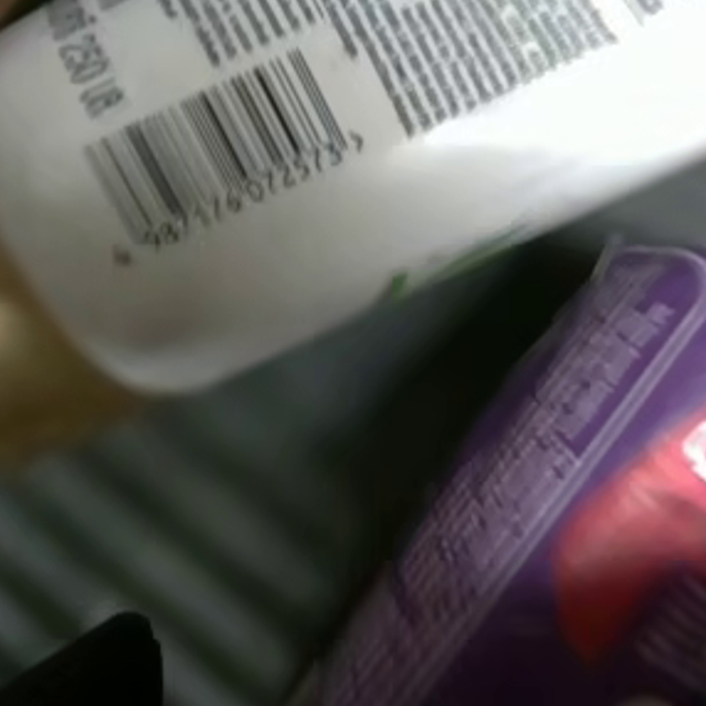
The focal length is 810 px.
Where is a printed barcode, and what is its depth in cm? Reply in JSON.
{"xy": [206, 159], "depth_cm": 8.8}
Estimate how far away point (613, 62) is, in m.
0.094
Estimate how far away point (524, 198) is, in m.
0.097
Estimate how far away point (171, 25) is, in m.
0.088
